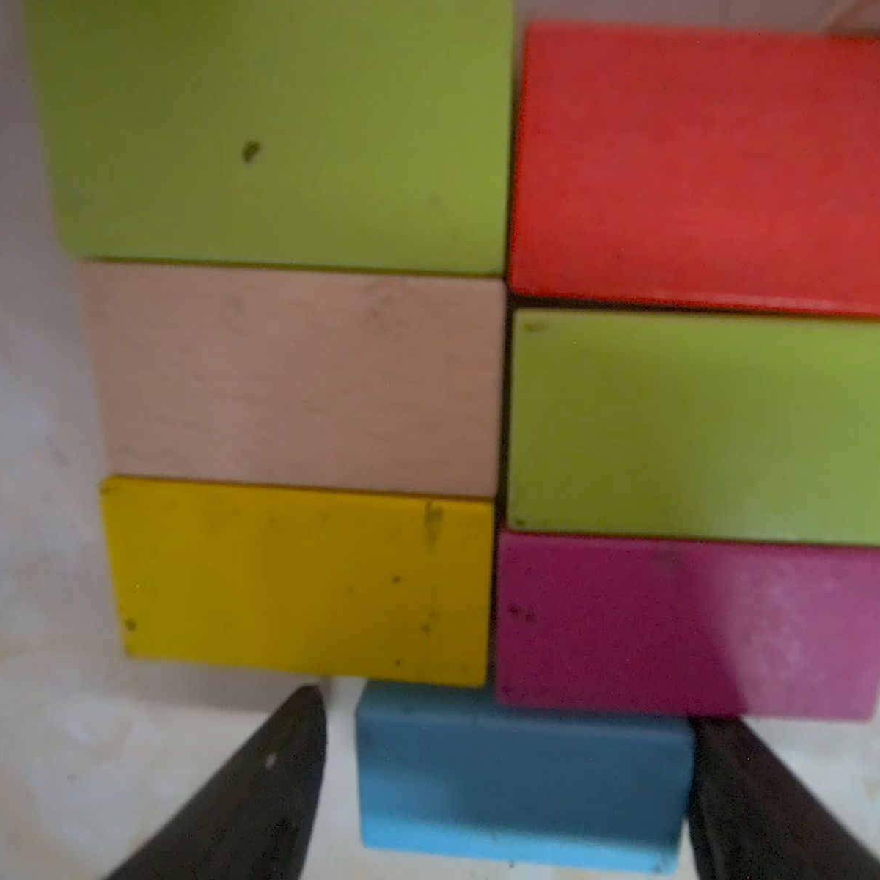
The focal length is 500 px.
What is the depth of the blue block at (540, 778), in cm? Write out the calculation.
Actual size ~ 5.6 cm
Edge pixels: (357, 761), (689, 793)
Size in pixels = sqrt((689 - 357)**2 + (793 - 761)**2) = 334 px
Distance from the camera = focal length * actual size / size in pixels = 500 * 5.6 / 334 = 8.4 cm
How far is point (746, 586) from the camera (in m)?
0.074
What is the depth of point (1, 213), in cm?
8.0
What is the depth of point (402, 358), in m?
0.068
